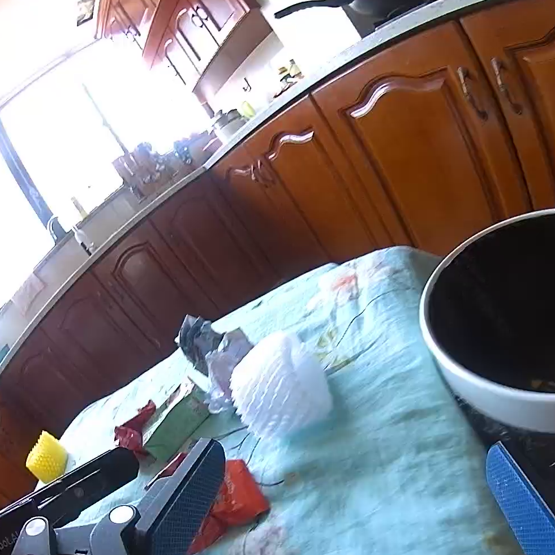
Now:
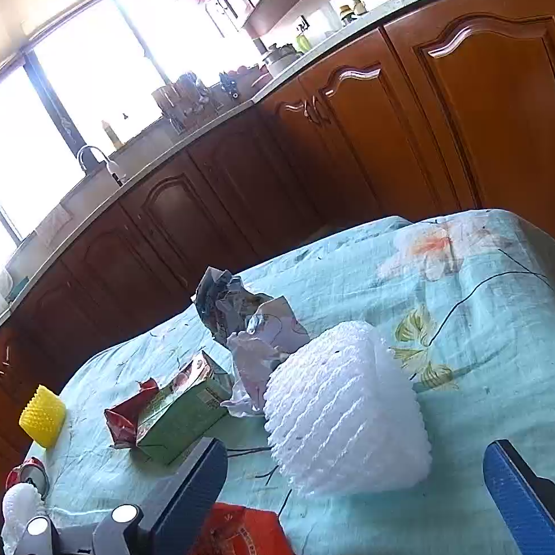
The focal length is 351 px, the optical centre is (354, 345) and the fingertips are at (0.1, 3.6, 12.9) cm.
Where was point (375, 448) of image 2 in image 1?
[297, 402]
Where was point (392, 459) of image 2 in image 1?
[308, 406]
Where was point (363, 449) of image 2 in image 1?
[291, 405]
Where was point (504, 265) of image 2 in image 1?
[389, 286]
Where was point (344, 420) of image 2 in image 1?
[278, 391]
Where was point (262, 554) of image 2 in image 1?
[236, 485]
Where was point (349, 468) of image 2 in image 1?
[286, 418]
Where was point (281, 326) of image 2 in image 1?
[240, 345]
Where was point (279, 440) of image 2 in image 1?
[244, 410]
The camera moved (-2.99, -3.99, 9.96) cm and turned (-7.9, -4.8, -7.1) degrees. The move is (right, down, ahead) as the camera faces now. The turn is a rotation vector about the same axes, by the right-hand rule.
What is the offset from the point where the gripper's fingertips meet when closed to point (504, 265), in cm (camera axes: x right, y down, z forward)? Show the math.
In image 1: (389, 286)
Lens distortion: too large to triangulate
Estimated depth ≈ 21.1 cm
Right of the camera ≈ 9.9 cm
Down from the camera ≈ -5.2 cm
Offset = (right, down, depth) - fingertips = (9.9, -5.2, 21.1) - (0.1, 3.6, 12.9) = (9.8, -8.8, 8.2) cm
Is that point where the fingertips would close? no
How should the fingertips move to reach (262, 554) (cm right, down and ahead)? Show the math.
In image 1: (236, 485)
Lens distortion: too large to triangulate
Estimated depth ≈ 13.3 cm
Right of the camera ≈ -4.1 cm
Down from the camera ≈ 9.4 cm
Offset = (right, down, depth) - fingertips = (-4.1, 9.4, 13.3) - (0.1, 3.6, 12.9) = (-4.2, 5.8, 0.4) cm
Is that point where the fingertips would close? no
